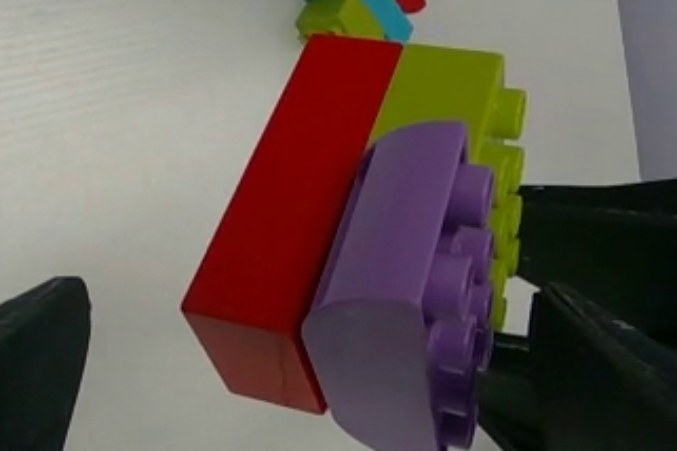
Suppose someone at the camera is told the red lego at pixel (249,296) is rightward of the purple brick at pixel (399,319). Were they told the truth?
No
If my eyes are on the red lego at pixel (249,296) and I'm where the camera is, should I glance left or right to spot the purple brick at pixel (399,319)?
Right
